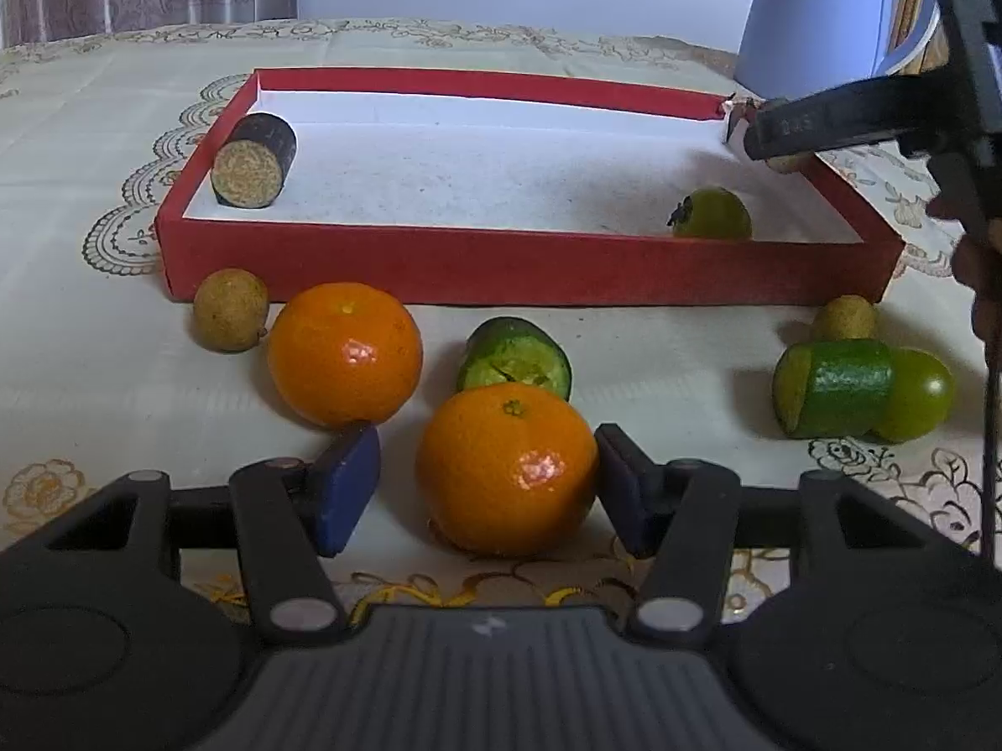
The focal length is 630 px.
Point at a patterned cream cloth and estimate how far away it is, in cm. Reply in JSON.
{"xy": [13, 352], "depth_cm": 17.3}
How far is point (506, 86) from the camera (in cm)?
36.5
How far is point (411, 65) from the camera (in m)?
0.491
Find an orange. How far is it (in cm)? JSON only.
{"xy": [507, 457], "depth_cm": 12.4}
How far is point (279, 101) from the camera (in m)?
0.342
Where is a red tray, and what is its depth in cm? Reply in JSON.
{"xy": [423, 264], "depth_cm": 21.0}
